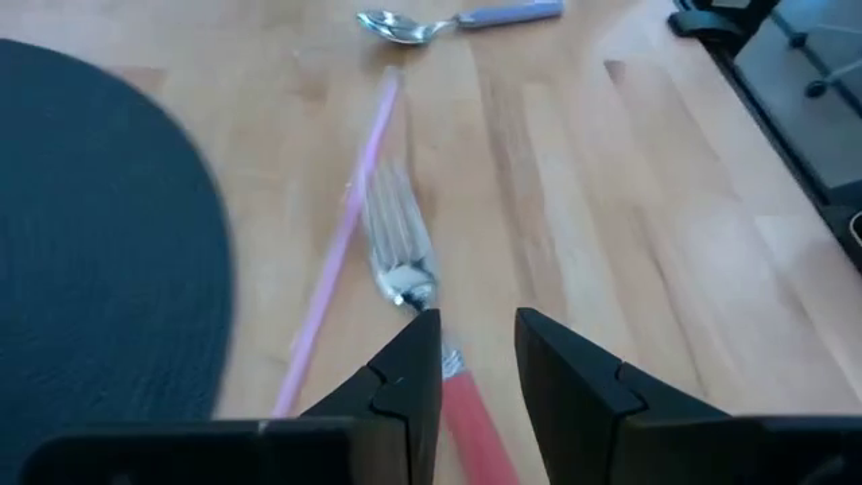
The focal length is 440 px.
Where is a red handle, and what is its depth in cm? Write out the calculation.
Location: (480, 431)
Edge pixels: (454, 443), (493, 425)
Span in pixels = sqrt((493 - 454)^2 + (443 - 425)^2) = 43 px
Physical span ≈ 1.6 cm
Distance = focal length * physical span / span in pixels = 440 * 1.6 / 43 = 16.4 cm
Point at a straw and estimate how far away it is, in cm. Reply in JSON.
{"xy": [337, 256], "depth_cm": 19.7}
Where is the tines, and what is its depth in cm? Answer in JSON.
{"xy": [395, 243], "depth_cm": 20.4}
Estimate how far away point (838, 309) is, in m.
0.211
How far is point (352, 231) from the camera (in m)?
0.206
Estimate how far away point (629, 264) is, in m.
0.212
